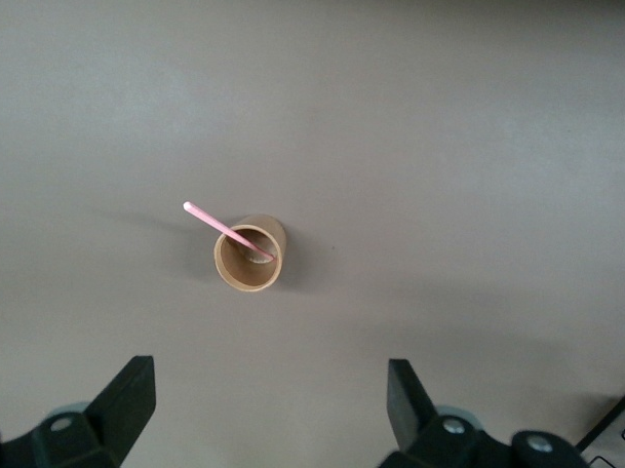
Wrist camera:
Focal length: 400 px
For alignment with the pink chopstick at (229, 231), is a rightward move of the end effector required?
no
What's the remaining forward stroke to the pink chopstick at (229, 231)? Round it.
0.30 m
